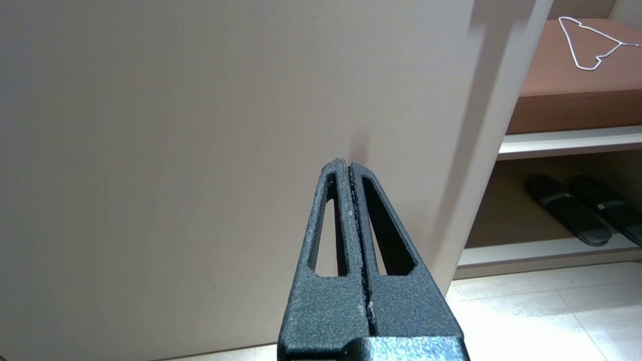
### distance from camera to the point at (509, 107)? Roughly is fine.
roughly 0.50 m

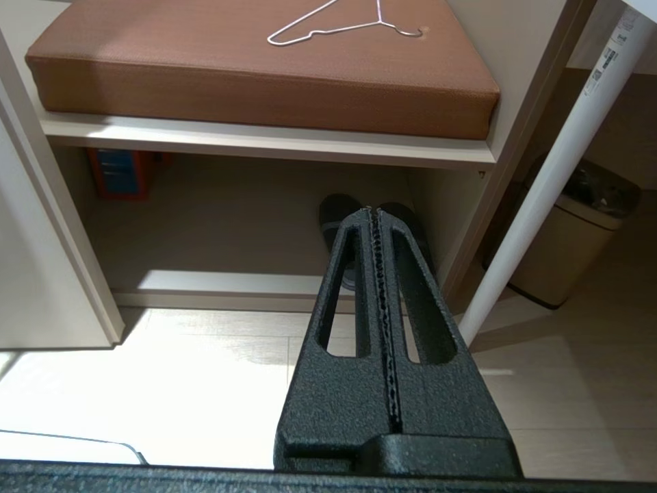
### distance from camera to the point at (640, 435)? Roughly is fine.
roughly 0.83 m

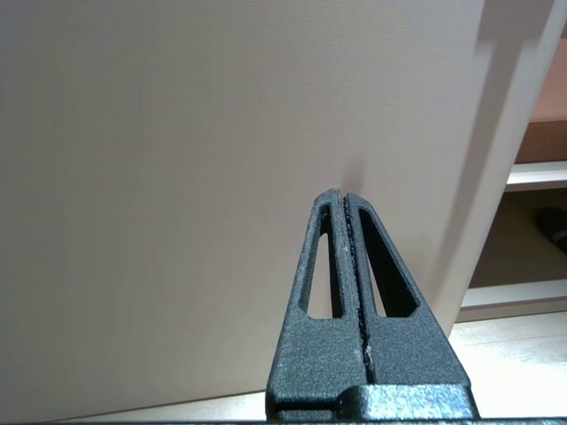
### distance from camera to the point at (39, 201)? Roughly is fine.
roughly 0.47 m

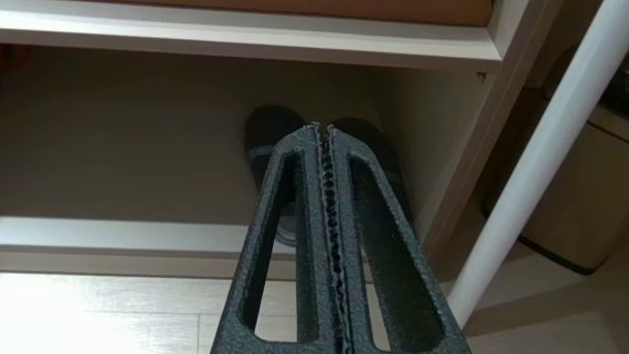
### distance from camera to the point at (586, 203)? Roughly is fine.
roughly 0.97 m

